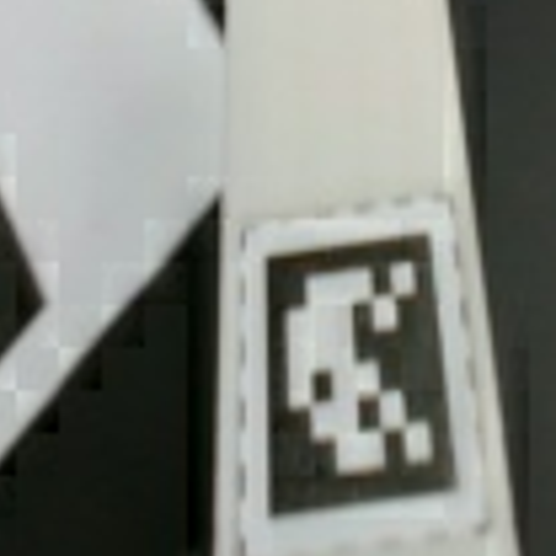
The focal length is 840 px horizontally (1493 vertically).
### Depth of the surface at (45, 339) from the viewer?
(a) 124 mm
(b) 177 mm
(b)

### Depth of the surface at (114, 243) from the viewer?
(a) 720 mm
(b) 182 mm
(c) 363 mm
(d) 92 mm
(b)

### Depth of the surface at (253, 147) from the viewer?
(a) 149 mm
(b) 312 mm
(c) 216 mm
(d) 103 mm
(d)

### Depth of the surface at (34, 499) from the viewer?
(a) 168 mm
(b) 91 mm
(a)

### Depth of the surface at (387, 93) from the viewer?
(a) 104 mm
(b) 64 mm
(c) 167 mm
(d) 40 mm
(a)

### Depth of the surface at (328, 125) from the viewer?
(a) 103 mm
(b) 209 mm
(a)

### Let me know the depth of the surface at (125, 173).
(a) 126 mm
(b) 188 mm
(b)

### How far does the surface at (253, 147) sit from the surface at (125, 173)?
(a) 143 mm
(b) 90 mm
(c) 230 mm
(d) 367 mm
(b)

